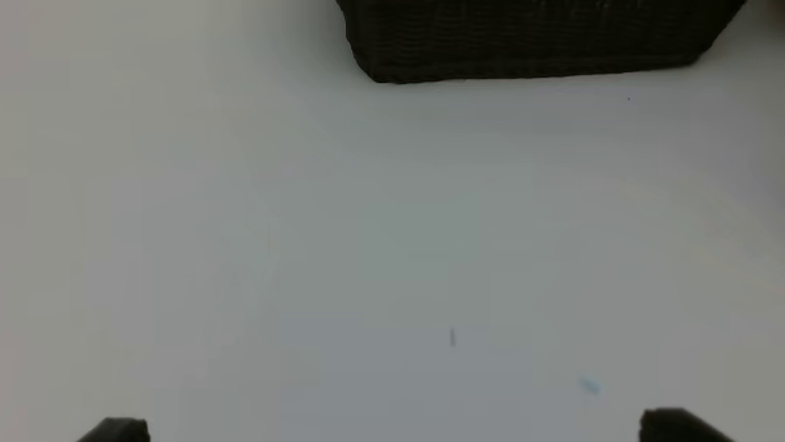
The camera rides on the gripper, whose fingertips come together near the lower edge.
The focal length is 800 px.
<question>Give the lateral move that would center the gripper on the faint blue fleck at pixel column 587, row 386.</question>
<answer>10.8 centimeters to the right</answer>
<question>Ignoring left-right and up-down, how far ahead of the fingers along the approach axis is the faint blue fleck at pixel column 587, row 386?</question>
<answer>Approx. 24.5 centimeters</answer>
